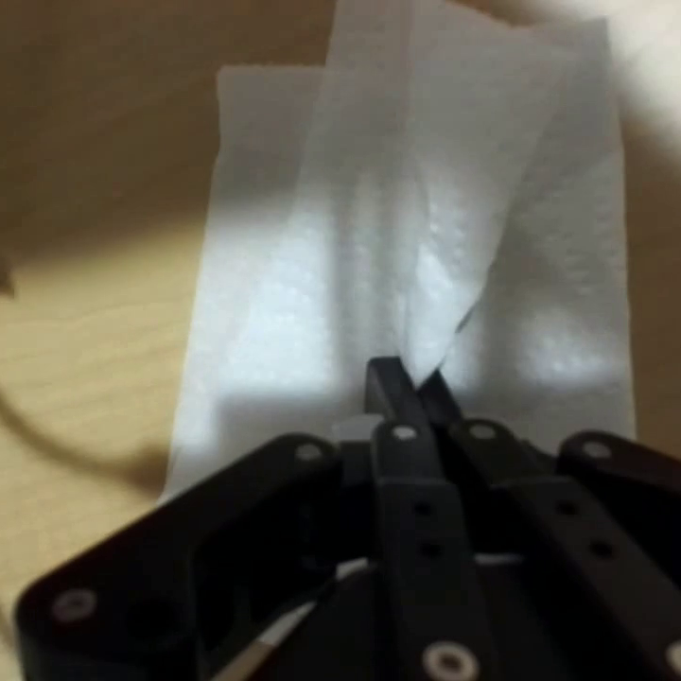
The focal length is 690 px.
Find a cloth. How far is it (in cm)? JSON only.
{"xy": [279, 303], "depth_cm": 18.1}
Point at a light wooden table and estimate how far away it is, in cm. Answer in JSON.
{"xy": [81, 322], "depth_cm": 20.0}
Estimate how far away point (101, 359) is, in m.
0.199
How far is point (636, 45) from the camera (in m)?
0.157
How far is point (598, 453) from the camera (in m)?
0.120
